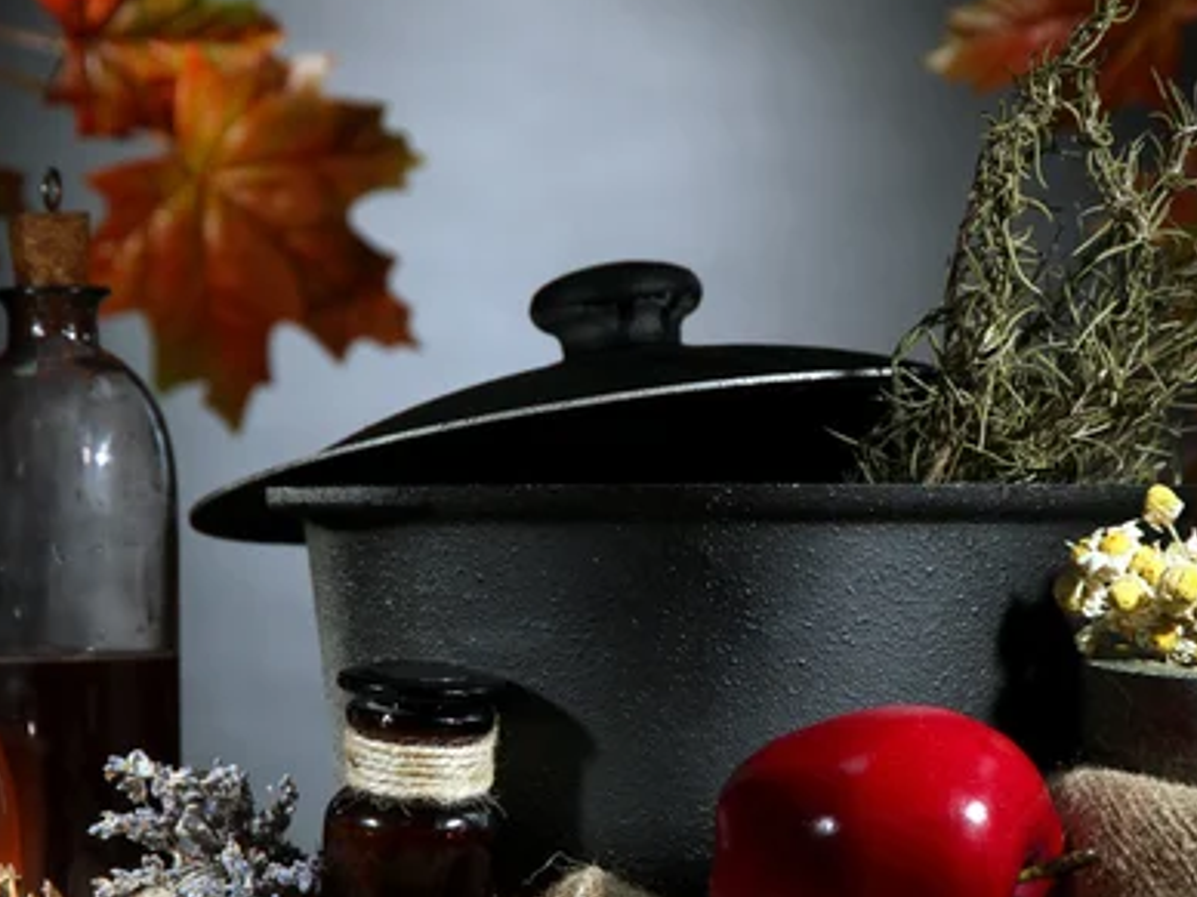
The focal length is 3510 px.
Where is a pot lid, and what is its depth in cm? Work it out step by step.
Pixel: (600, 411)
Opposite edges: (198, 503), (883, 362)
Span in the image = √((883 - 198)² + (503 - 362)²) = 699 px
Real span ≈ 18.3 cm
Distance from the camera = focal length · real span / span in the image = 3510 · 18.3 / 699 = 91.9 cm
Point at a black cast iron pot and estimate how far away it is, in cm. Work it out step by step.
Pixel: (667, 568)
Opposite edges: (195, 513), (1056, 614)
Span in the image = √((1056 - 195)² + (614 - 513)²) = 867 px
Real span ≈ 21.7 cm
Distance from the camera = focal length · real span / span in the image = 3510 · 21.7 / 867 = 87.9 cm
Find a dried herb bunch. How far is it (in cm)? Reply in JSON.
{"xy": [1109, 285], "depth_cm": 91.3}
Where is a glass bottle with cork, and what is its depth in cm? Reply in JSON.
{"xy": [60, 553], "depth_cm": 106.8}
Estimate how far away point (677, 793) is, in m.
0.876
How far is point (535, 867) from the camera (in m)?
0.891
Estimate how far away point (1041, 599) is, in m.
0.894
